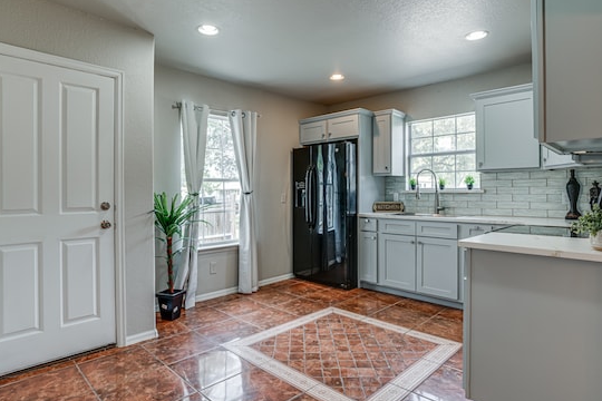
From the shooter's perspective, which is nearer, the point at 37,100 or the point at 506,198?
the point at 37,100

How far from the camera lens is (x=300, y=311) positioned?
356 centimetres

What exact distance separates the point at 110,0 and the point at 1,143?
116cm

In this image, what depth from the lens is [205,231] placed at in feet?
13.2

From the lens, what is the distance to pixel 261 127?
14.7ft

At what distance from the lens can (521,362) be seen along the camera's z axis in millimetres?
1737

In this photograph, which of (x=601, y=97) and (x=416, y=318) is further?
(x=416, y=318)

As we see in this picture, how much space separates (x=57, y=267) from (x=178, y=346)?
1.03 m

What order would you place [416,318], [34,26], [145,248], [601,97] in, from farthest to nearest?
[416,318] > [145,248] > [34,26] > [601,97]

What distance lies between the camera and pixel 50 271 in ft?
7.95

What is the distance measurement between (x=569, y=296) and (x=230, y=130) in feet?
11.6

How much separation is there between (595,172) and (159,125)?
415 cm

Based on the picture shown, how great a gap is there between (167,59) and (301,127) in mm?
2035

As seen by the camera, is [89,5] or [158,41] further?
[158,41]

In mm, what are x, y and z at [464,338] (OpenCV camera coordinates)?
(857, 721, 1923)

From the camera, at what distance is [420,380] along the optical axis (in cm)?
228

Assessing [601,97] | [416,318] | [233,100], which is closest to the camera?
[601,97]

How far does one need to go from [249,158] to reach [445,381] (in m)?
2.92

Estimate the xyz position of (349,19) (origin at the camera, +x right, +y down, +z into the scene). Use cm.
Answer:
(36, -136, 264)

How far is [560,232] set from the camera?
300 centimetres

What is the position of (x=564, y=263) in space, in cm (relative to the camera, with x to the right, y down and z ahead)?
(116, 27, 160)

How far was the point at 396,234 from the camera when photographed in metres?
4.05

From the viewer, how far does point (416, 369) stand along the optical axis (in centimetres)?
241
